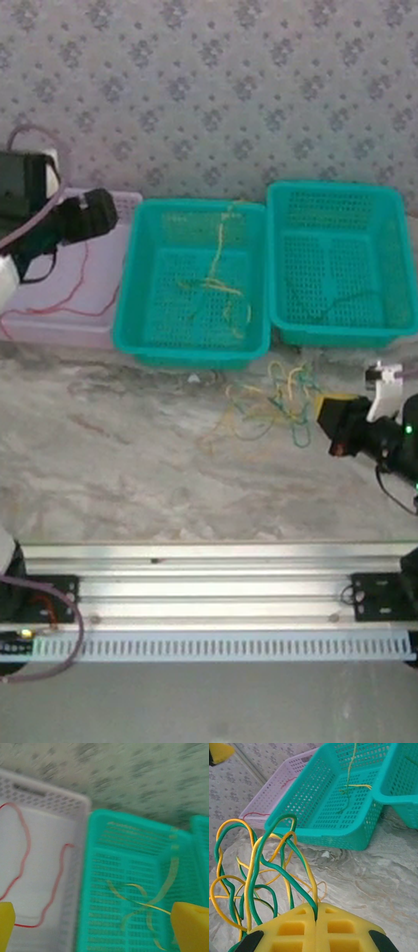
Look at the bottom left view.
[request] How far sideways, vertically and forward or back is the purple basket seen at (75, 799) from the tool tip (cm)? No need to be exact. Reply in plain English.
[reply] Estimate: 4 cm to the left, 1 cm up and 31 cm forward.
